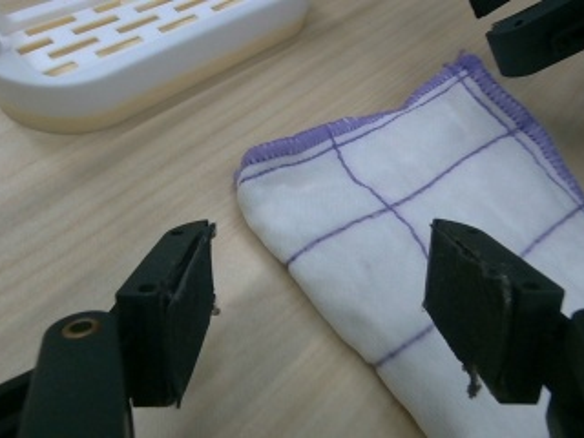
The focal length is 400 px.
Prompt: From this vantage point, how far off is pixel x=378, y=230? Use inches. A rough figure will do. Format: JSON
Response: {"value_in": 6}

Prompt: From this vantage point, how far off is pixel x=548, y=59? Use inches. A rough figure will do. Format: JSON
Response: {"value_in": 6}

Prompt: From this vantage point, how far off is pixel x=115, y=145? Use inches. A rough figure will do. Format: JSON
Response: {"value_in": 6}

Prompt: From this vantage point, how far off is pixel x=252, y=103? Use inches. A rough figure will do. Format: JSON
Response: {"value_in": 7}

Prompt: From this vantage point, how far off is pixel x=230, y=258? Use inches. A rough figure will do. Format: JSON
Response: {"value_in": 6}

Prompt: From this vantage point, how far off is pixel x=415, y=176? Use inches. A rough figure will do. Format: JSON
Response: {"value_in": 7}

